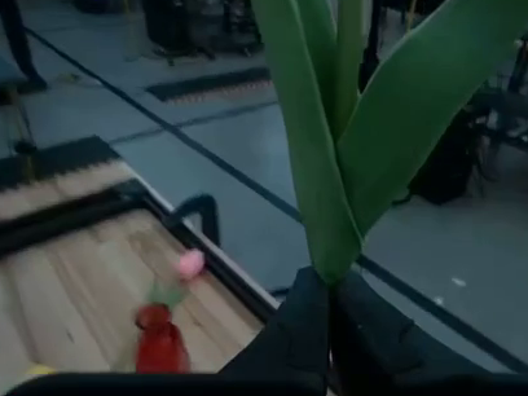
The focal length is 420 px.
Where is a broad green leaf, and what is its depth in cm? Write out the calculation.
Position in the image: (443, 60)
Opposite edges: (393, 53), (459, 106)
Apparent span = √((459 − 393)² + (106 − 53)²) = 85 px
True span ≈ 2.1 cm
Depth = focal length × true span / apparent span = 420 × 2.1 / 85 = 10.4 cm
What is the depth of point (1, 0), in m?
3.428
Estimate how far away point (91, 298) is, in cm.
57.3
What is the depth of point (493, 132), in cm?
248.6
